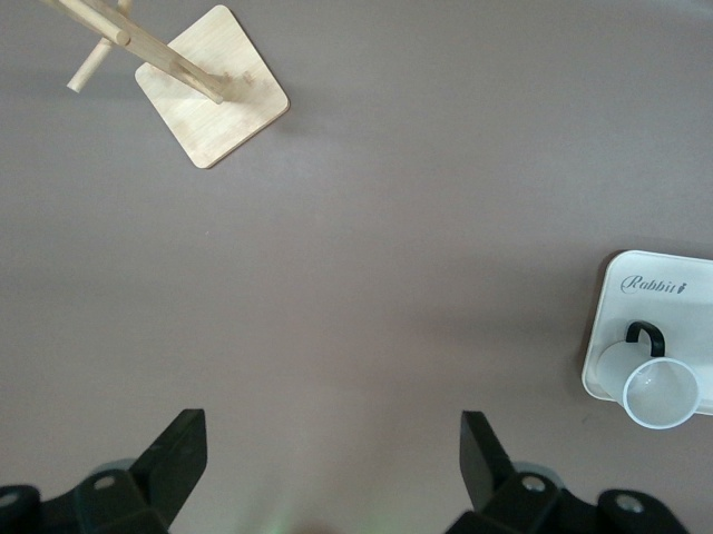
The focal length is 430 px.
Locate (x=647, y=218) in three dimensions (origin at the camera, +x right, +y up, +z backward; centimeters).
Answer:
(39.6, 7.3, -58.9)

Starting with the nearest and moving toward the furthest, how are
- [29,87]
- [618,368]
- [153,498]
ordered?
[153,498] → [618,368] → [29,87]

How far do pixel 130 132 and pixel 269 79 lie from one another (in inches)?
8.50

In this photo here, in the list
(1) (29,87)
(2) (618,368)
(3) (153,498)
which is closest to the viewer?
(3) (153,498)

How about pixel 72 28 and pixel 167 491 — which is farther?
pixel 72 28

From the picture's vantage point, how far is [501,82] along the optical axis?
572 millimetres

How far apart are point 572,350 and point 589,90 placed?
0.361m

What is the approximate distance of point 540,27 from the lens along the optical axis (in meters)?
0.558

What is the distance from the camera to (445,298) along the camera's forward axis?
62.4cm

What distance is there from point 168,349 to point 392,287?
0.357m

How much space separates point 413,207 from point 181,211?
0.337 metres

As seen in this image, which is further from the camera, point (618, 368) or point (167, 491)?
point (618, 368)

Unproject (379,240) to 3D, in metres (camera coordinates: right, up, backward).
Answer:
(0.027, 0.044, -0.616)

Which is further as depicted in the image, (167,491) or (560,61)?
(560,61)

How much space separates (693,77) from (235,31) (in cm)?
60.3

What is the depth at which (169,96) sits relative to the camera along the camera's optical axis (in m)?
0.593

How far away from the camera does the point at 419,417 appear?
0.656 m

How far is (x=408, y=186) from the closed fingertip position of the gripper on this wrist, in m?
0.480

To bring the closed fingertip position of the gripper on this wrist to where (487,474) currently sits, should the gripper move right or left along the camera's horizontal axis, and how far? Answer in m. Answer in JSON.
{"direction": "right", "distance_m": 0.045}

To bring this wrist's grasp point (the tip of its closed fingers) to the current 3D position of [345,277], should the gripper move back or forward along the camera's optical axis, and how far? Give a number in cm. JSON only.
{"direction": "forward", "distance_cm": 46.3}

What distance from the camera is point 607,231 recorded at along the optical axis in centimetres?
59.5

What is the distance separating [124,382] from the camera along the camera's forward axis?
67.6 centimetres

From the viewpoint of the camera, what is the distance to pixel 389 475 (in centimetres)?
67.5

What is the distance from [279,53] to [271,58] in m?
0.012

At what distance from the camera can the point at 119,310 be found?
65.7 cm

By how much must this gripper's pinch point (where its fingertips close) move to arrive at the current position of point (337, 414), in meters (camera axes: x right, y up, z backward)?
(-0.025, -0.157, -0.499)

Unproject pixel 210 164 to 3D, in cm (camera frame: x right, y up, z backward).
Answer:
(-21.1, 15.2, -60.5)
